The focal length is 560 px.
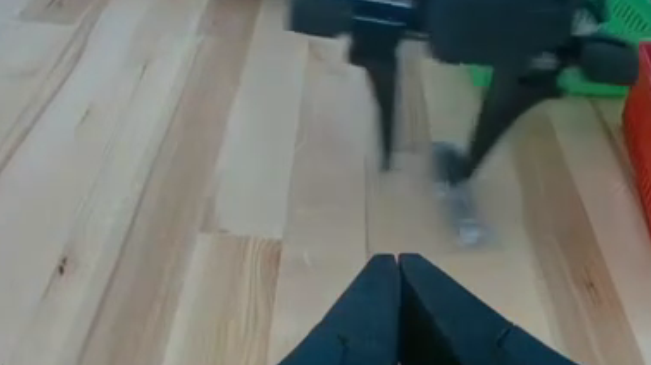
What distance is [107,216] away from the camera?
297 mm

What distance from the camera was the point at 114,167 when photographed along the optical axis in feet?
1.06

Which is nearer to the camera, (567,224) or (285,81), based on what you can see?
(567,224)

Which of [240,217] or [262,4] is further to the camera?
[262,4]

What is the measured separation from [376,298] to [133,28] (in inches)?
15.97

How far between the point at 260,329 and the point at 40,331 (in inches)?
3.73

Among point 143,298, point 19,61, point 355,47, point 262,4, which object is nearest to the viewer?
point 143,298

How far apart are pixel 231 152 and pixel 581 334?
217mm

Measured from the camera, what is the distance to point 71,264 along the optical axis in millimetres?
274

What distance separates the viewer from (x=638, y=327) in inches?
10.70

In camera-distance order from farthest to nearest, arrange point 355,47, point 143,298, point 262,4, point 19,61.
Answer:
point 262,4 → point 19,61 → point 355,47 → point 143,298

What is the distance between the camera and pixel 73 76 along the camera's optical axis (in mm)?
382

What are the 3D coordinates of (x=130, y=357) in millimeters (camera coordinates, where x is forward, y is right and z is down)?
(242, -83, 75)

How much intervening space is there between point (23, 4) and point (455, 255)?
38.4cm

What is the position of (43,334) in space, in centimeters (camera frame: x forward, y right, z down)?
(24.6, -12.1, 6.6)

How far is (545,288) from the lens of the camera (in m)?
0.28

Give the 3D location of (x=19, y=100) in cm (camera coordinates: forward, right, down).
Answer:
(35.9, -19.2, -5.2)

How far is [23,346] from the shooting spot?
24.1 centimetres

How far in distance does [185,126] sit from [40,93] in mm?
98

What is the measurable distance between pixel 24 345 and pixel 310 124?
0.665ft

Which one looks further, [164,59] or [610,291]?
[164,59]

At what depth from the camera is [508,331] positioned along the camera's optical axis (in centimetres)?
7.1

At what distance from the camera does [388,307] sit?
0.260 ft
